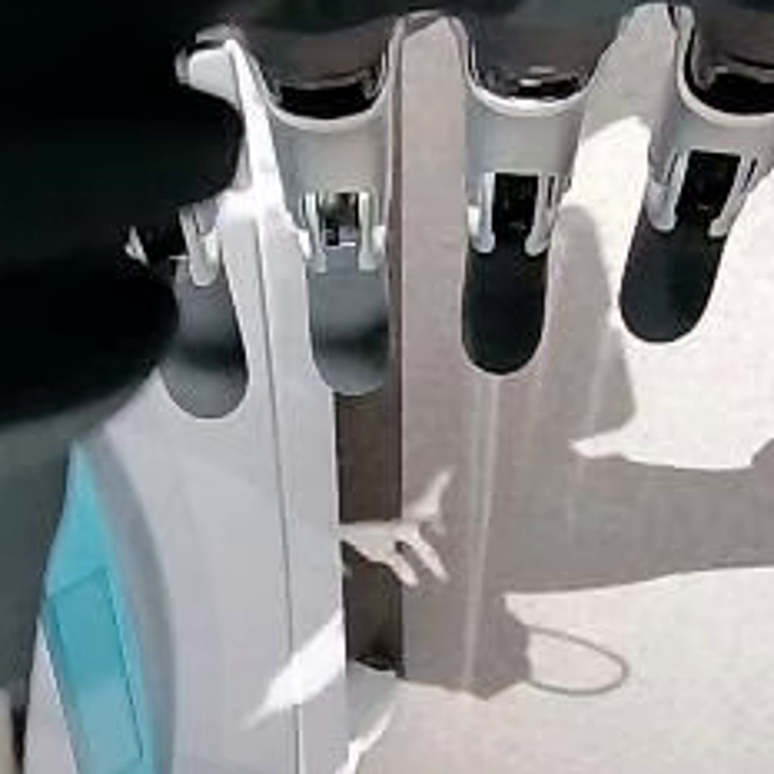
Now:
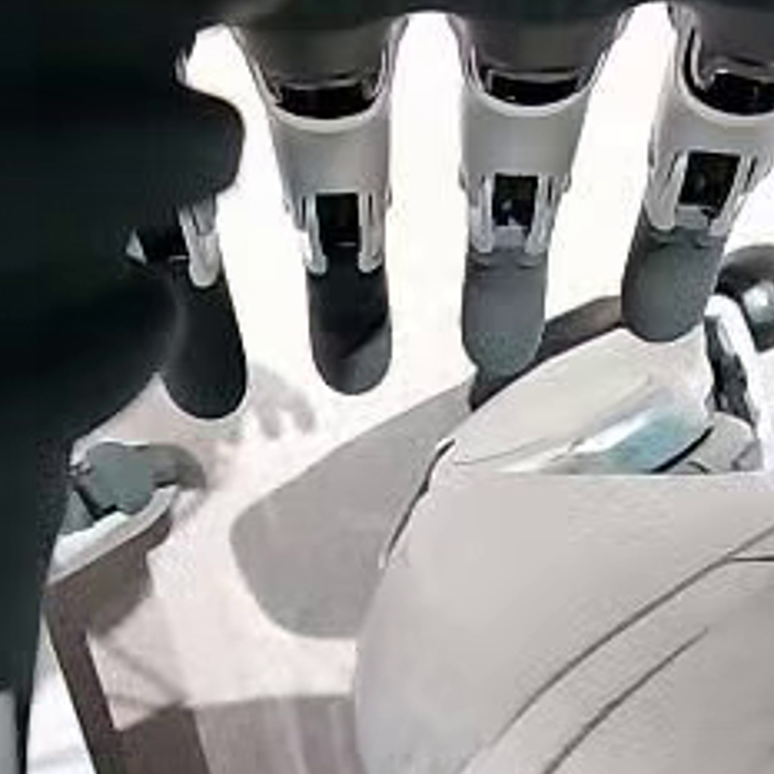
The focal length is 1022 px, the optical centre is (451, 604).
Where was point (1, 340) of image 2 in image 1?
on the gripper
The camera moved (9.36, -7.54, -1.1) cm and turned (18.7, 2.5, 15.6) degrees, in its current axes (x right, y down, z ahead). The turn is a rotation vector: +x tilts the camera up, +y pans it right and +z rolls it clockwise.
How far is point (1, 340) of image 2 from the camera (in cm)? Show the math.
Same point in image 1: it moves with the camera, so can't triangulate
Depth by eye ≈ 5.1 cm
